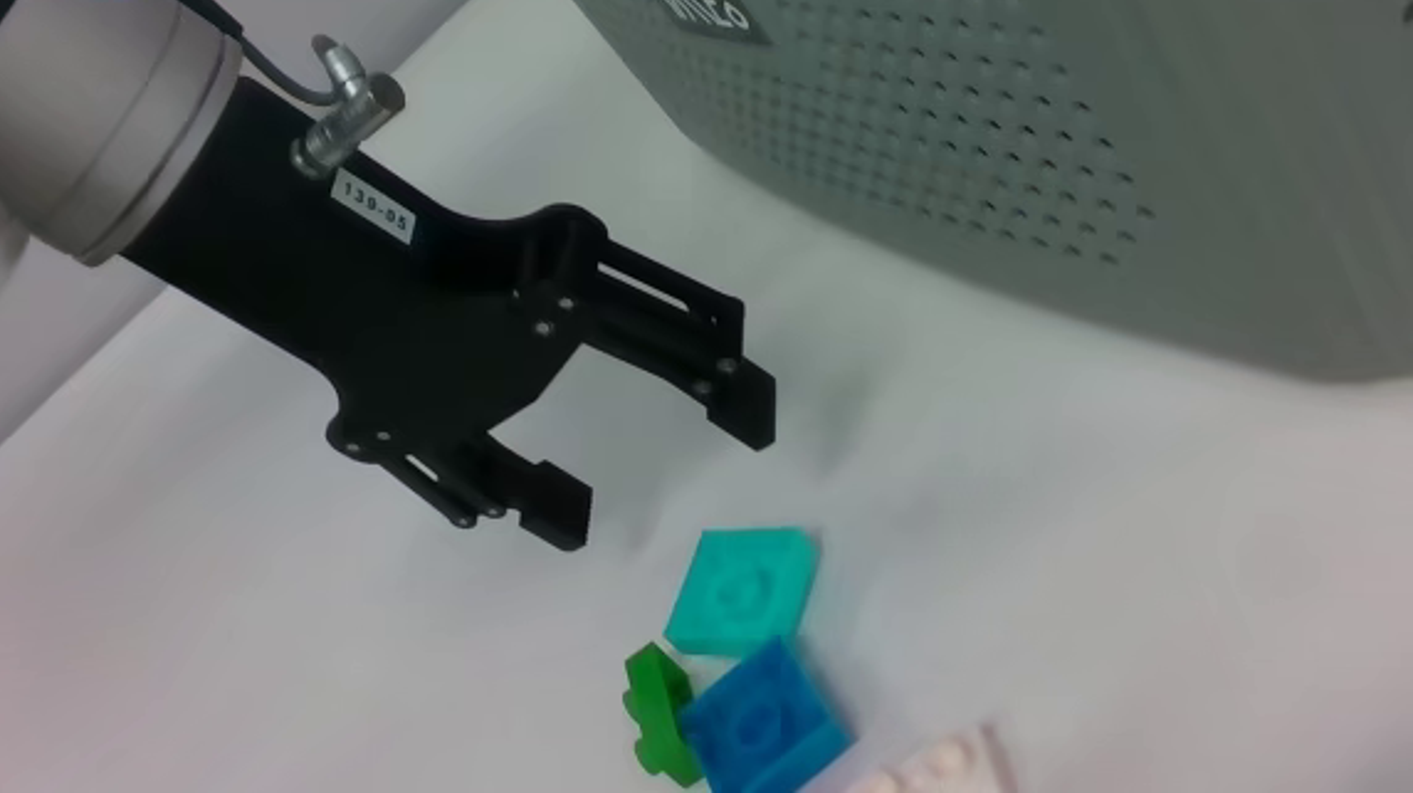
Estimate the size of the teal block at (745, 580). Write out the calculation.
Real size ≈ 3.5 cm
Edge pixels: (724, 657), (760, 526)
Size in the image = √((760 - 724)² + (657 - 526)²) = 136 px
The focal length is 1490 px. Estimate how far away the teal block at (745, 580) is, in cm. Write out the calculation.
Depth = focal length × real size / size in the image = 1490 × 3.5 / 136 = 38.3 cm
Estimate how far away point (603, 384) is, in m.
0.495
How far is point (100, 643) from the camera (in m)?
0.577
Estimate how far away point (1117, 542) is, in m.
0.333
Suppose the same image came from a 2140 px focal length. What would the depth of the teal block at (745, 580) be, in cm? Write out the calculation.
Depth = focal length × real size / size in the image = 2140 × 3.5 / 136 = 55.1 cm
